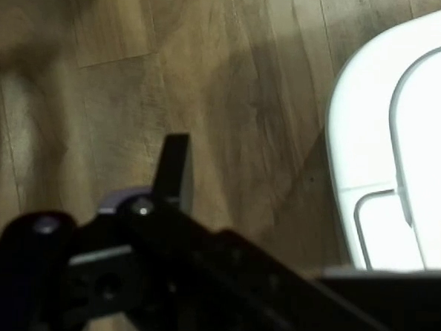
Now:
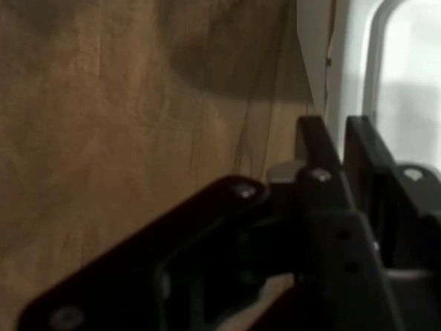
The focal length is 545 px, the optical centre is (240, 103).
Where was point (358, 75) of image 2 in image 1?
[357, 242]
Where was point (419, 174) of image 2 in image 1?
on the gripper
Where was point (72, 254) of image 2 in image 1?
out of view
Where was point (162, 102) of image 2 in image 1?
hidden
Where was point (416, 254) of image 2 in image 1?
on the gripper
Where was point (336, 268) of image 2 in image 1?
on the gripper
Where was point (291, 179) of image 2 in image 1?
on the gripper
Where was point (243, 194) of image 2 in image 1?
on the gripper
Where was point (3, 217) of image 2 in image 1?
out of view
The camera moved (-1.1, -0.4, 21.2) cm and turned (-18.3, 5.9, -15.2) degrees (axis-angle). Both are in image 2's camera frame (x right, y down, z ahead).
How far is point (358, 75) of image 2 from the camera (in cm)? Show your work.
Match in image 1: (357, 242)
Lens distortion: small
With the camera's turn undone = (357, 242) rotated by (18.3, -5.9, 15.2) degrees = (281, 83)
Parallax in x = 281 - 358 = -77 px
Pixels from centre = 281 - 240 = 41 px
Depth = (focal length × move right - pixels from centre × move ahead) / parallax = (545 × (-1.1) - 41 × 21.2) / (-77) = (-599.5 - 869.2) / (-77) = -1468.7 / (-77) = 19.1 cm
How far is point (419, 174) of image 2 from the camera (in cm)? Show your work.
Match in image 1: it moves with the camera, so can't triangulate
Estimated depth ≈ 12.8 cm
